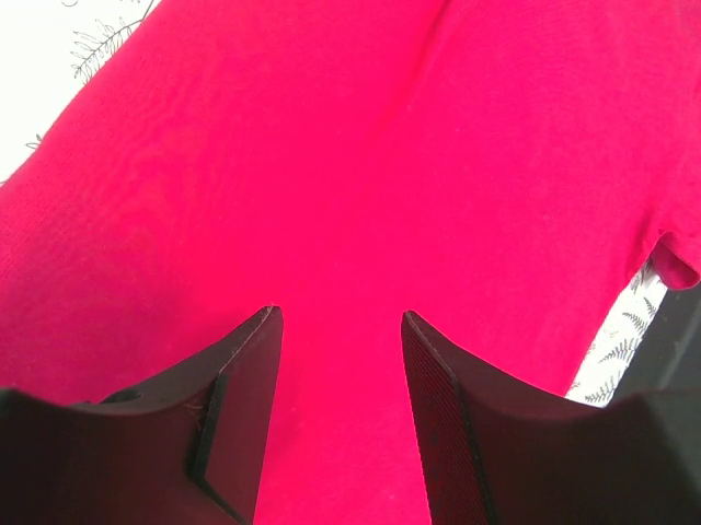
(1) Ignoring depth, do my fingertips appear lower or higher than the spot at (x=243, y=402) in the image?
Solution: higher
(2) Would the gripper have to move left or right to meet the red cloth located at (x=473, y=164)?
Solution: right
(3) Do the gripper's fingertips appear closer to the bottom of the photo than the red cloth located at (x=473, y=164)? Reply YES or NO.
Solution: YES
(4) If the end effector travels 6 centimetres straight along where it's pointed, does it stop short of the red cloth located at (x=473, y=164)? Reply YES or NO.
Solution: YES
